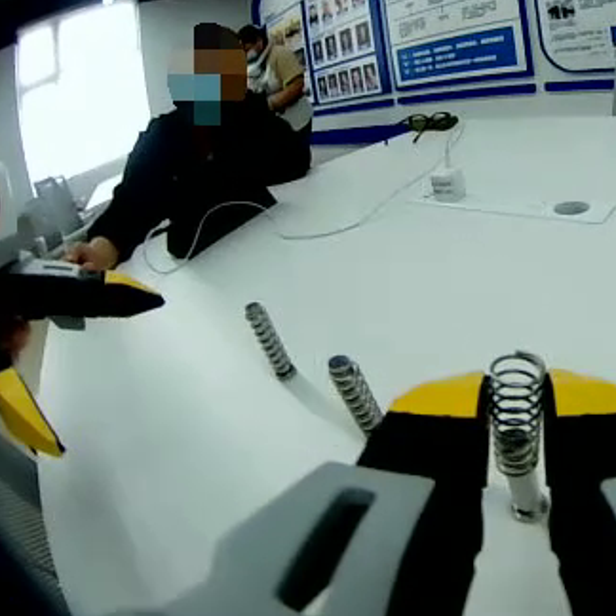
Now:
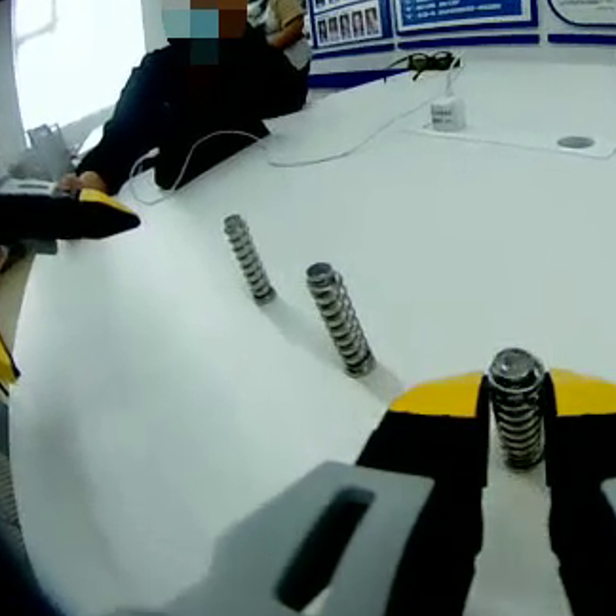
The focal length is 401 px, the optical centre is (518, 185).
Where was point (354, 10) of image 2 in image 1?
[353, 66]
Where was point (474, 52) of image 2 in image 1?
[473, 105]
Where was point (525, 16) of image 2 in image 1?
[521, 66]
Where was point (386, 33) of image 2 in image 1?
[386, 88]
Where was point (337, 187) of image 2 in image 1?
[346, 262]
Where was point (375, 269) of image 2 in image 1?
[387, 346]
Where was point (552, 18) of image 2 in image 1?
[547, 66]
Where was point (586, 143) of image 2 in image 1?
[581, 208]
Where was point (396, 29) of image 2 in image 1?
[395, 84]
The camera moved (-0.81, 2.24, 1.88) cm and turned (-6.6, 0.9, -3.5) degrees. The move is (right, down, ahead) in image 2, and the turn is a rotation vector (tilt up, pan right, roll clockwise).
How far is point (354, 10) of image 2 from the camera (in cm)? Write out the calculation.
Match in image 1: (353, 66)
Lens distortion: too large to triangulate
Depth ≈ 290.5 cm
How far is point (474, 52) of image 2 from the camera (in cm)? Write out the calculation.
Match in image 1: (473, 105)
Lens distortion: small
Corrected for the turn = (473, 105) rotated by (6.6, -0.9, 3.5) degrees = (472, 53)
Disparity in x = 472 - 474 = -2 px, too small to triangulate
Depth ≈ 251.2 cm
